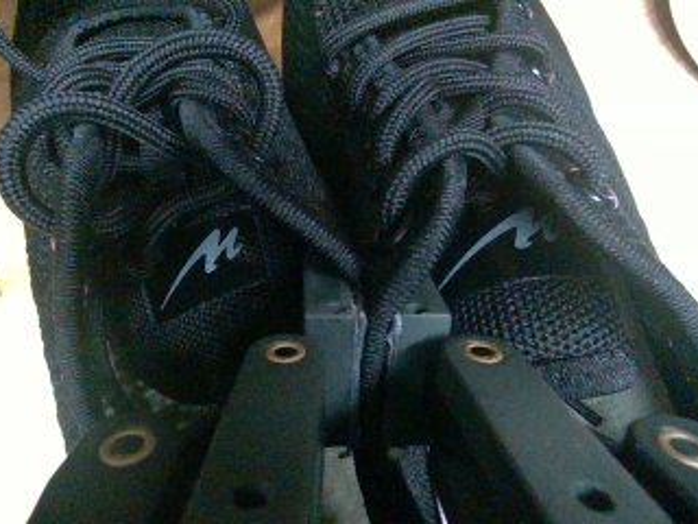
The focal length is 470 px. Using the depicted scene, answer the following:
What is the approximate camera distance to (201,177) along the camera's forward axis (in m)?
0.097

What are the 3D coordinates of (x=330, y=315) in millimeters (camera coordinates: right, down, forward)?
(-3, 9, 79)

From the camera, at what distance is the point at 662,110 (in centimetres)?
23.7

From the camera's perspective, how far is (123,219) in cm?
9.4

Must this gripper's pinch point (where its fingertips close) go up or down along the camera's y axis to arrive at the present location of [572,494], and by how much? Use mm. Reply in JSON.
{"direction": "down", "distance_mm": 17}

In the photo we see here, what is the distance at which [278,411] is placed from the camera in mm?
60

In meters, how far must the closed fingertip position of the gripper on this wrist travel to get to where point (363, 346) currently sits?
0.033

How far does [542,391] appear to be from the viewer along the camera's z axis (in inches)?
2.63

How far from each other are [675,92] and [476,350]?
9.15 inches

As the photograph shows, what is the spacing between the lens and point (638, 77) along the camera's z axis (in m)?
0.241

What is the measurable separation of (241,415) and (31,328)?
170mm

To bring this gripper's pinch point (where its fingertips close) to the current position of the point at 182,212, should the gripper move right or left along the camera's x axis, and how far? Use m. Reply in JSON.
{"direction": "left", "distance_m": 0.036}

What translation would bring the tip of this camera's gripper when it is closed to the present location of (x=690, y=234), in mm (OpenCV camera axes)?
(149, -19, 108)

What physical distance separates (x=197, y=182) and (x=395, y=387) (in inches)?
2.24

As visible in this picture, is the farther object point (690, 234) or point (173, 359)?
point (690, 234)

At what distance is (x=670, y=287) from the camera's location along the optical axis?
88 mm

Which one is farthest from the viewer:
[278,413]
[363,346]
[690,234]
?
[690,234]

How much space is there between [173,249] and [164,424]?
0.148 ft

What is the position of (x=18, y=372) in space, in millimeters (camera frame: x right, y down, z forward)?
(-139, 47, 187)

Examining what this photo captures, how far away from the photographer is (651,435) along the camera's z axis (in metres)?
0.062

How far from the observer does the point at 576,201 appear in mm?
90

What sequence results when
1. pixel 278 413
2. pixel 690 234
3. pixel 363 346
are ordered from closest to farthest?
pixel 278 413
pixel 363 346
pixel 690 234

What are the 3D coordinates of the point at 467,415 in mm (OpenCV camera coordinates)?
(16, 21, 64)

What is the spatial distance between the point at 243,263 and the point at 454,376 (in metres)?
0.049

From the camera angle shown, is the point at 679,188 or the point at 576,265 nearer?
the point at 576,265

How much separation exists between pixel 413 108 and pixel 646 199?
175mm

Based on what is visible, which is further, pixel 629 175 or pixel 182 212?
pixel 629 175
